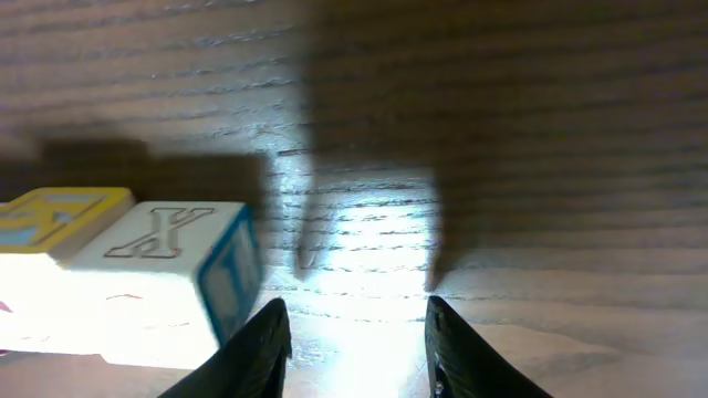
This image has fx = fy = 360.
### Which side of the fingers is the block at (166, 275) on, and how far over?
left 3.6 centimeters

